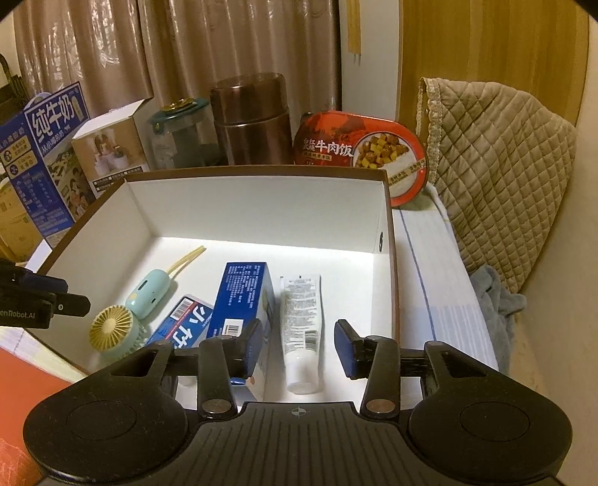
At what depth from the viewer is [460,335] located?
0.26 metres

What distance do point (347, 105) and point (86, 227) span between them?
1034mm

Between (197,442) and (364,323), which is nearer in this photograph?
(197,442)

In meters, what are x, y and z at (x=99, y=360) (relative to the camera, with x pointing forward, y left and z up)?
(0.260, 0.242, -0.123)

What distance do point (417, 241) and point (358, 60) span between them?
637 mm

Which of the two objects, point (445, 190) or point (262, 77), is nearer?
point (262, 77)

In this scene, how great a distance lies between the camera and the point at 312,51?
3.314 ft

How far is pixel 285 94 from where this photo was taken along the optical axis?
0.34m

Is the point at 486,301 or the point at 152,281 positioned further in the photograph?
the point at 486,301

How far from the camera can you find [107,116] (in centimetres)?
35.4

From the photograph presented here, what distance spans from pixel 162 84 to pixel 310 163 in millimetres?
1079

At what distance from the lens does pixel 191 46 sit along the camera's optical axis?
93.0 centimetres

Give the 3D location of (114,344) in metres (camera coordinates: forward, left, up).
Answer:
(0.235, 0.191, -0.089)

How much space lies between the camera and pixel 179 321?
0.841 feet

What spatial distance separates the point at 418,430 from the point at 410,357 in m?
0.04

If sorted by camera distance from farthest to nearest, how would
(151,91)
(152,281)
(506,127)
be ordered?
(151,91)
(506,127)
(152,281)

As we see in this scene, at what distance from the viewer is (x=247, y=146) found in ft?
1.20

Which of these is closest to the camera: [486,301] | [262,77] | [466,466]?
[466,466]

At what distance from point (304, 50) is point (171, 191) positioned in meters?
1.11

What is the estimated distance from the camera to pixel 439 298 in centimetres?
29.0

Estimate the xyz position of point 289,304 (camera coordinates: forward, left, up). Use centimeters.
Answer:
(29.2, 0.9, -4.8)

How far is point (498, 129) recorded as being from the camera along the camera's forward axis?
0.36 m

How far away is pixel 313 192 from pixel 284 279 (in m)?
0.10
